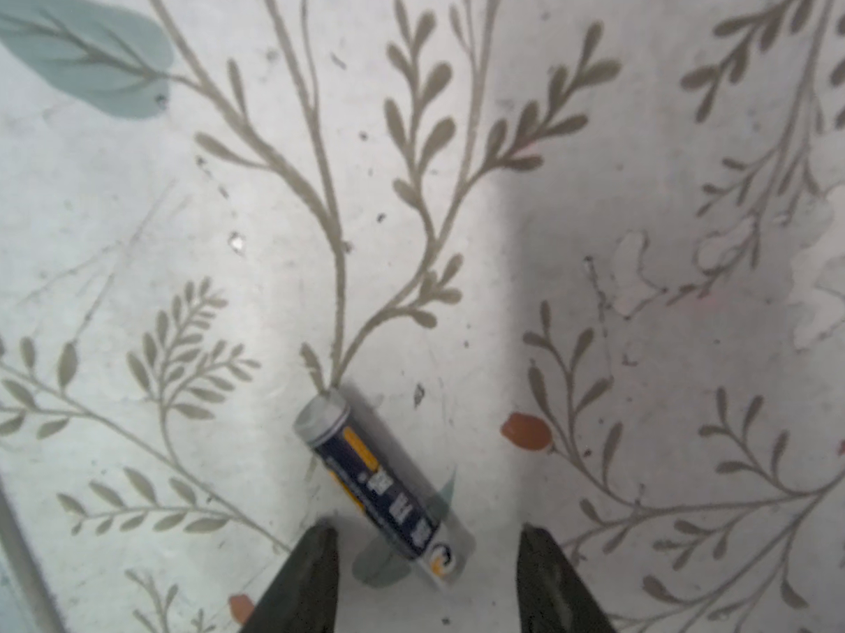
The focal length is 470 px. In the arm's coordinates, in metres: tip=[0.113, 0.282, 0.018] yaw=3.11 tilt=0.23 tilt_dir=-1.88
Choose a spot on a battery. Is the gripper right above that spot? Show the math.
Battery: pixel (380, 483)
Spot straight below the gripper: (422, 554)
Error right in the picture ≈ -0.009 m
Error up in the picture ≈ 0.017 m
Picture right, in the arm's axes = (cos(yaw), sin(yaw)) = (cos(3.11), sin(3.11)) = (-1.000, 0.032)
Picture up, in the arm's axes = (-sin(yaw), cos(yaw)) = (-0.032, -1.000)
Move = error right × picture right + error up × picture up = -0.009 × (-1.000, 0.032) + 0.017 × (-0.032, -1.000) = (0.008, -0.017) m
Goal = tip + move = (0.113, 0.282) + (0.008, -0.017) = (0.121, 0.265) m
Distance to move = √(0.008² + (-0.017)²) = 0.019 m
Lined up (within 0.02 m)? 0.019 < 0.02, so yes
